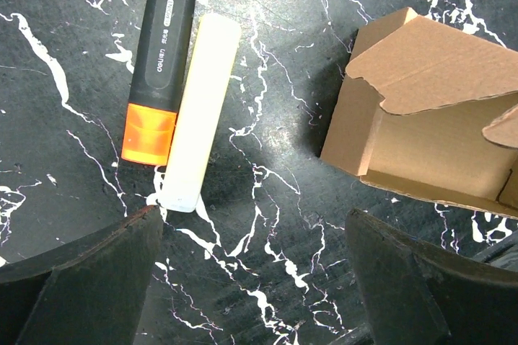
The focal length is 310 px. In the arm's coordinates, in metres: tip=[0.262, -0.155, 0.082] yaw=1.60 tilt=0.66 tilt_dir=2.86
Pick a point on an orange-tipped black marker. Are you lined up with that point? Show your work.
Orange-tipped black marker: at (156, 92)
Spot straight below the gripper: (231, 177)
Gap right in the image ≈ -0.043 m
Gap up in the image ≈ 0.055 m
Image right, in the arm's axes = (cos(yaw), sin(yaw)) = (cos(1.60), sin(1.60)) = (-0.029, 1.000)
Image up, in the arm's axes = (-sin(yaw), cos(yaw)) = (-1.000, -0.029)
Move = gap right * image right + gap up * image up = -0.043 * (-0.029, 1.000) + 0.055 * (-1.000, -0.029) = (-0.054, -0.045) m
New position = tip + move = (0.262, -0.155) + (-0.054, -0.045) = (0.208, -0.200) m
Length of the move = sqrt((-0.054)^2 + (-0.045)^2) = 0.070 m
Lined up (within 0.02 m)? 0.070 >= 0.02, so no
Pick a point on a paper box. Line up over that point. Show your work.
Paper box: at (449, 132)
Spot straight below the gripper: (231, 177)
Gap right in the image ≈ 0.170 m
Gap up in the image ≈ 0.027 m
Image right, in the arm's axes = (cos(yaw), sin(yaw)) = (cos(1.60), sin(1.60)) = (-0.029, 1.000)
Image up, in the arm's axes = (-sin(yaw), cos(yaw)) = (-1.000, -0.029)
Move = gap right * image right + gap up * image up = 0.170 * (-0.029, 1.000) + 0.027 * (-1.000, -0.029) = (-0.032, 0.169) m
New position = tip + move = (0.262, -0.155) + (-0.032, 0.169) = (0.230, 0.014) m
Length of the move = sqrt((-0.032)^2 + 0.169^2) = 0.172 m
Lined up already (within 0.02 m)? 0.172 >= 0.02, so no
